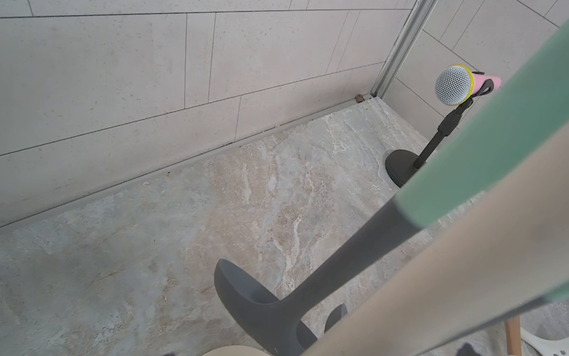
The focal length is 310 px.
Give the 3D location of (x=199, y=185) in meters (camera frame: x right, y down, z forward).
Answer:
(-0.117, 0.011, 0.452)

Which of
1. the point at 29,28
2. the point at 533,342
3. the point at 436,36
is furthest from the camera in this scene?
the point at 436,36

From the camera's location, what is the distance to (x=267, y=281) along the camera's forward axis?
0.387 metres

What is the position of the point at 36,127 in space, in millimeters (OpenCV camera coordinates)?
(-240, -46, 338)

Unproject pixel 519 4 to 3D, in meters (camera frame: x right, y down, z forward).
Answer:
(0.457, -0.315, 0.550)

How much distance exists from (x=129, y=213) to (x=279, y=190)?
0.654 ft

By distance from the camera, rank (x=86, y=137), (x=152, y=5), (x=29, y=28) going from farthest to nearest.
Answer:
1. (x=86, y=137)
2. (x=152, y=5)
3. (x=29, y=28)

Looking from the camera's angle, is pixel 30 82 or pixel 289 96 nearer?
pixel 30 82

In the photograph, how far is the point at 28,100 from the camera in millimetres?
318

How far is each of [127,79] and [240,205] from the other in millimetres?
193

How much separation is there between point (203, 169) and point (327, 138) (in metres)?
0.247

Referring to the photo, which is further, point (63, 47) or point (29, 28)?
point (63, 47)

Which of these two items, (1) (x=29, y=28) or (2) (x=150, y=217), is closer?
(1) (x=29, y=28)

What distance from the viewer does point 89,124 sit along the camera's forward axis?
37.2 cm

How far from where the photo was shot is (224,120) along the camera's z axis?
508mm

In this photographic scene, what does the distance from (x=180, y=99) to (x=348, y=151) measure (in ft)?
1.027

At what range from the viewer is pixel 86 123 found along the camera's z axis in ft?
1.207

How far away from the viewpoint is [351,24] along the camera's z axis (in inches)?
21.98

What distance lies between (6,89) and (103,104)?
7.7cm

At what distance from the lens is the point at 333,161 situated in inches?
22.04

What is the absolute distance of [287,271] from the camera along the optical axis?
1.317 ft

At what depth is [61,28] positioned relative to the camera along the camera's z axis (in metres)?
0.297

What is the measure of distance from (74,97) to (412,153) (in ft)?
1.856
